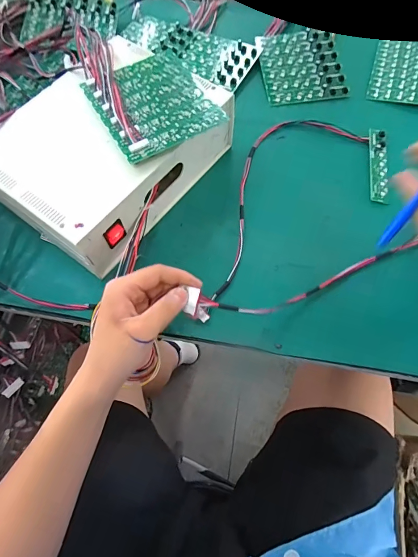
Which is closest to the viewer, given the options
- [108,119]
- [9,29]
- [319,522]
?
[108,119]

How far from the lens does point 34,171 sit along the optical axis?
0.361 m

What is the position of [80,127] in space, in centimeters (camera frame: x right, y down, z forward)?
(-14.3, -16.8, 38.5)

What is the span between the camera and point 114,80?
1.294 ft

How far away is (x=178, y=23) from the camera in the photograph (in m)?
0.569

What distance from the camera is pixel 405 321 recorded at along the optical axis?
35.9 centimetres

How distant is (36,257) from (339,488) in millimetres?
469

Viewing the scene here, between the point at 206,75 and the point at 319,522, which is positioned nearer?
the point at 319,522

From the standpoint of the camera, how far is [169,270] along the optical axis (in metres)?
0.323

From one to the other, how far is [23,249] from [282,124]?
379mm

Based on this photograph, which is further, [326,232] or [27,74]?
[27,74]

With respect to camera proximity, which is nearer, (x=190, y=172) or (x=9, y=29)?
(x=190, y=172)

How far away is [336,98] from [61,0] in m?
0.469

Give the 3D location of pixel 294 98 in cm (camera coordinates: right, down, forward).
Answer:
(12.5, -26.2, 50.4)

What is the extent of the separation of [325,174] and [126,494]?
1.790 ft

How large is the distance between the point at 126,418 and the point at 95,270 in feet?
0.943

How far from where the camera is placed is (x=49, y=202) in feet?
1.126

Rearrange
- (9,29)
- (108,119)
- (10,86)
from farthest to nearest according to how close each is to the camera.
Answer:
(9,29) > (10,86) > (108,119)

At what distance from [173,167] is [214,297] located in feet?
0.515

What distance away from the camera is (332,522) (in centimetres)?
41.7

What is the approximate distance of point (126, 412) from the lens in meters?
0.555

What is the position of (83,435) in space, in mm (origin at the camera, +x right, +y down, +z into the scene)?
(-114, 143, 313)

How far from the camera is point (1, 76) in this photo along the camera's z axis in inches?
18.62
